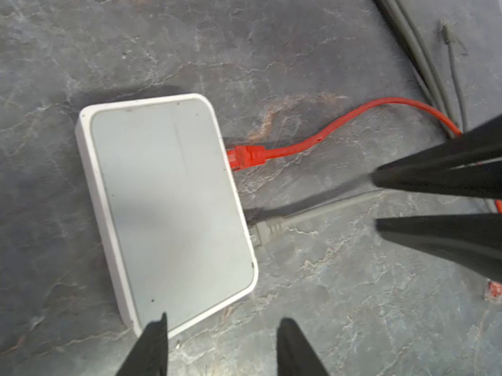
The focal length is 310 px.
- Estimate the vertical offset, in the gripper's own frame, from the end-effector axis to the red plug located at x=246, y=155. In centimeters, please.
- Up by 0.4 centimetres.
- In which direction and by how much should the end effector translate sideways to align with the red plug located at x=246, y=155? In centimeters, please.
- Right by 2.1 centimetres.
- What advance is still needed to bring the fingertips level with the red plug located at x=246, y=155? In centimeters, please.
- ~11.6 centimetres.
